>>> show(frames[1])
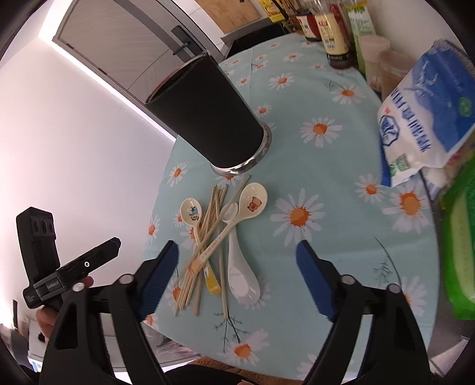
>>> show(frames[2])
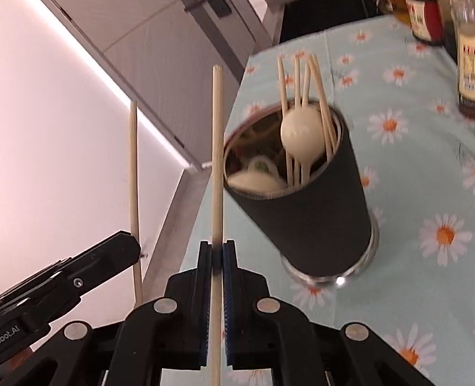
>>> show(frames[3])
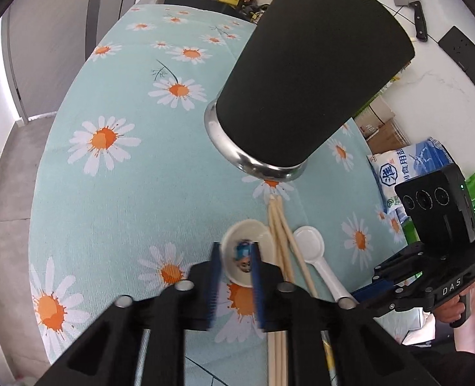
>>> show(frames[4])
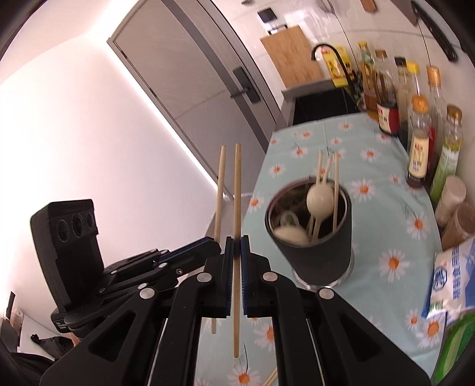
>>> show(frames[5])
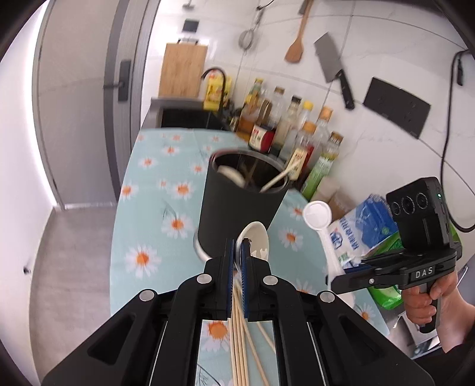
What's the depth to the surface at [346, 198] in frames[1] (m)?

0.176 m

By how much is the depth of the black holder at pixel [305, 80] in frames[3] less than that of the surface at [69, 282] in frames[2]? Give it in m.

0.022 m

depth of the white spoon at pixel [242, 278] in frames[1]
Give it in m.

0.183 m

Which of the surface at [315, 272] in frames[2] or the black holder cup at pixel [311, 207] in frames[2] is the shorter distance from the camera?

The black holder cup at pixel [311, 207] in frames[2]

